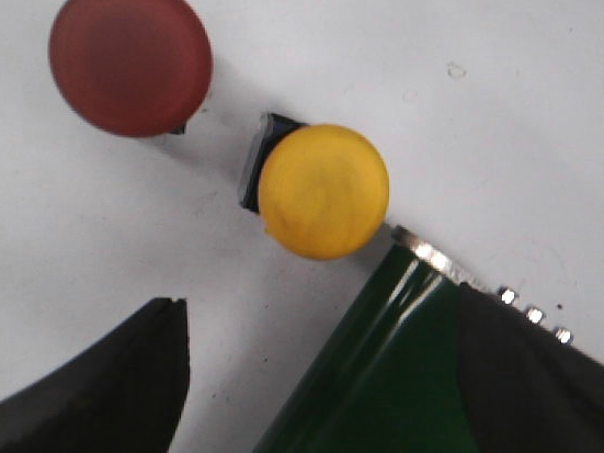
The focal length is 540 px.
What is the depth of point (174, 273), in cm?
22.0
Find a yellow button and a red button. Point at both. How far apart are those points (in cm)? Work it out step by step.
Yellow button: at (325, 179), depth ≈ 15.1 cm
Red button: at (129, 49), depth ≈ 13.4 cm
Difference in the image plane ≈ 5.7 cm
Depth difference = 15.1 − 13.4 = 1.7 cm
Distance = √(difference in the image plane² + depth difference²) = √(5.7² + 1.7²) = 5.9 cm
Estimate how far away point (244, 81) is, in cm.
21.5
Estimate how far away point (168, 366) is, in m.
0.11
